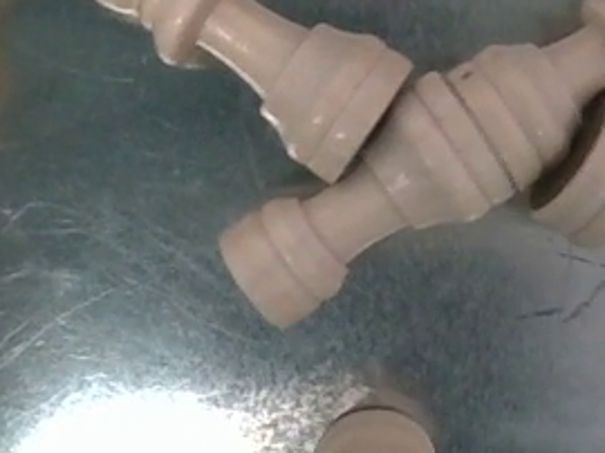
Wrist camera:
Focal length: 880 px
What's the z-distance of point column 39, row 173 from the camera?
About 109 millimetres.

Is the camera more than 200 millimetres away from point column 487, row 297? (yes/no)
No.

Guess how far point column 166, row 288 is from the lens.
About 111 millimetres.

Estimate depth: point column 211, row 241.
About 110 millimetres.

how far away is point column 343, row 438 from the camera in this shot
About 108 millimetres.

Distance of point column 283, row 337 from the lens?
About 111 millimetres.

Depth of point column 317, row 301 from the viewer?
About 100 millimetres.

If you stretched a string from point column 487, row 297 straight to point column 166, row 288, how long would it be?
About 40 millimetres.

